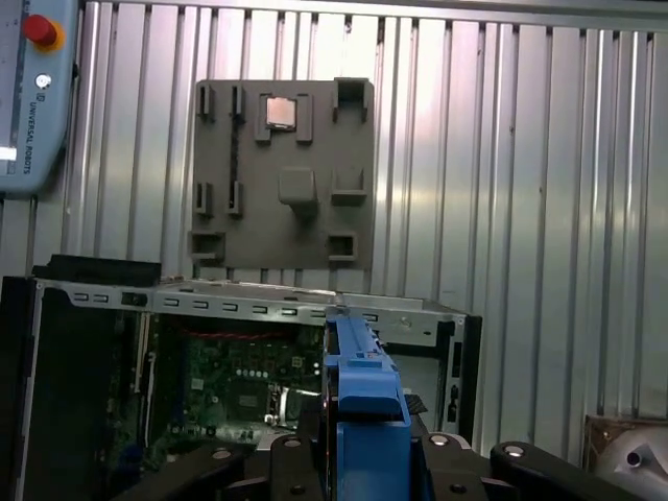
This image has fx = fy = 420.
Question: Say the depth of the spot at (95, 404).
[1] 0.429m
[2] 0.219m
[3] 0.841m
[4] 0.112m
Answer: [1] 0.429m

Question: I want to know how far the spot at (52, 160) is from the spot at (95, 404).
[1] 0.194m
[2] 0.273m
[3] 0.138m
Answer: [2] 0.273m

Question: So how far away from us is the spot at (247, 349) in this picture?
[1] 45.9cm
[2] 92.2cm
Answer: [1] 45.9cm

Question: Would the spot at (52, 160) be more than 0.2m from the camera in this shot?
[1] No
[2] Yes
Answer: [2] Yes

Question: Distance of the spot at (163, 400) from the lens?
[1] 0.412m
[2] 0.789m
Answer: [1] 0.412m

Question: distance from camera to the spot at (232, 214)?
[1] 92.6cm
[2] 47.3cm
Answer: [2] 47.3cm

